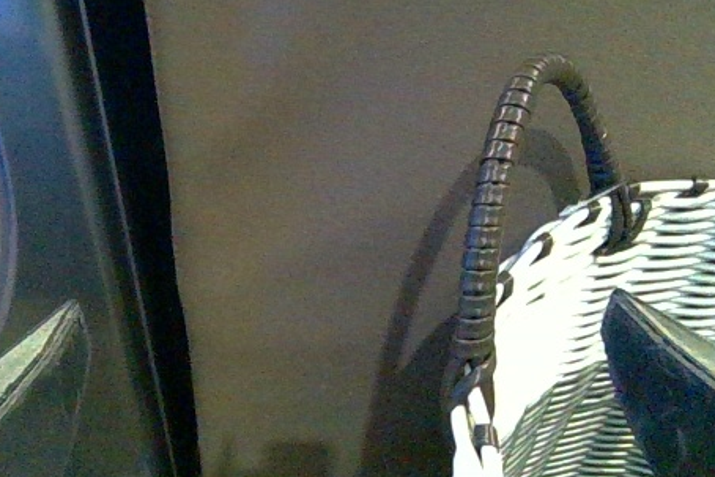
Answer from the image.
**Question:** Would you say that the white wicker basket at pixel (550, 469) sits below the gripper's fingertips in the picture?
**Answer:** Yes

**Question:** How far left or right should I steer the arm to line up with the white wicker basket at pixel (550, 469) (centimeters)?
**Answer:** Right by 18.6 centimeters

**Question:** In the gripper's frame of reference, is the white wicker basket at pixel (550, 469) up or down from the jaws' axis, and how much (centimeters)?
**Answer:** Down by 33.9 centimeters

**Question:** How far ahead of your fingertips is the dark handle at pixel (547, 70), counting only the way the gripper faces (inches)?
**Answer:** 5.5 inches

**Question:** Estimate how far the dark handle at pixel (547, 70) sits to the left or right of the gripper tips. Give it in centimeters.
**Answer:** Right by 8.9 centimeters

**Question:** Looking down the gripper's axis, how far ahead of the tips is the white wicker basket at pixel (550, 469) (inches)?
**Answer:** 8.0 inches

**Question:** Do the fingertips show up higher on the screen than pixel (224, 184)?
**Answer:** No

